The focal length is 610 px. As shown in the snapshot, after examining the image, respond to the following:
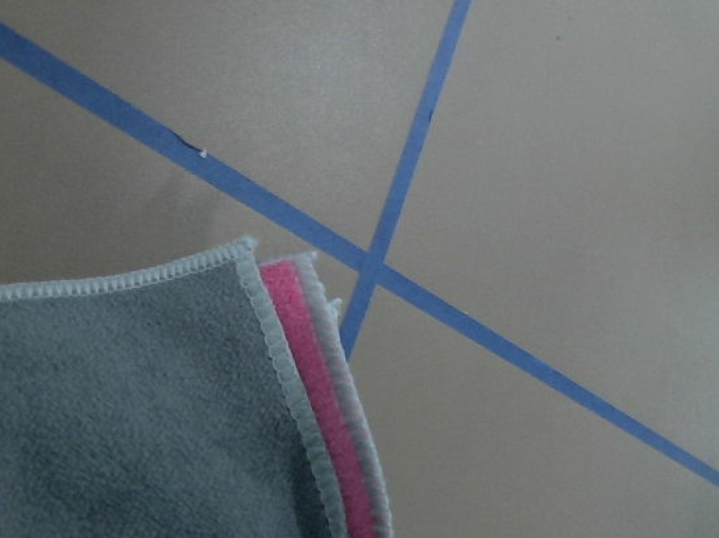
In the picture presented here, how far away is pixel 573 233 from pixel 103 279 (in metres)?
0.280

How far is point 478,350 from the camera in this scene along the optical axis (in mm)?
319

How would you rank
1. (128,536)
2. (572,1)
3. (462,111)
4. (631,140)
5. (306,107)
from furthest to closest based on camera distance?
(631,140) > (572,1) > (462,111) > (306,107) > (128,536)

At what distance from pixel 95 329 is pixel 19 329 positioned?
2.2 cm

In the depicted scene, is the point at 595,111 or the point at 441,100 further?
the point at 595,111

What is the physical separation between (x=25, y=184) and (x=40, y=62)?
43mm

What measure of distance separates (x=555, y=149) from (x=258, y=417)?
10.20 inches

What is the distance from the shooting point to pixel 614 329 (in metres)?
0.396

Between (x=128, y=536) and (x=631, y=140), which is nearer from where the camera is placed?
(x=128, y=536)

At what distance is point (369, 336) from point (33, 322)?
0.140 metres

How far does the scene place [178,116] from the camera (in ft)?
0.760

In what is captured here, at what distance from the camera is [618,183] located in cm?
41.0

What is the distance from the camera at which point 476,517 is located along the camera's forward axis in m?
0.313

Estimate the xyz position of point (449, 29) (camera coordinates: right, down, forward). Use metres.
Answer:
(0.048, -0.127, 0.325)

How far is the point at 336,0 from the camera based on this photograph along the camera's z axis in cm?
28.1

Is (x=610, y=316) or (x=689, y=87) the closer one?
(x=610, y=316)

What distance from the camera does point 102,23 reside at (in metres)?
0.217

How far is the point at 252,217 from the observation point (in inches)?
9.70

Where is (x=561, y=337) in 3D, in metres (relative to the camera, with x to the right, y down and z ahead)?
(0.119, 0.040, 0.364)

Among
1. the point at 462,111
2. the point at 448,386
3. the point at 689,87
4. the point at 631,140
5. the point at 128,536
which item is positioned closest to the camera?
the point at 128,536

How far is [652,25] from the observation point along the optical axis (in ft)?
1.473

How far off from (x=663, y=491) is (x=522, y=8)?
0.328 m

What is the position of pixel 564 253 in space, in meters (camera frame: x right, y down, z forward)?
(0.123, -0.010, 0.370)
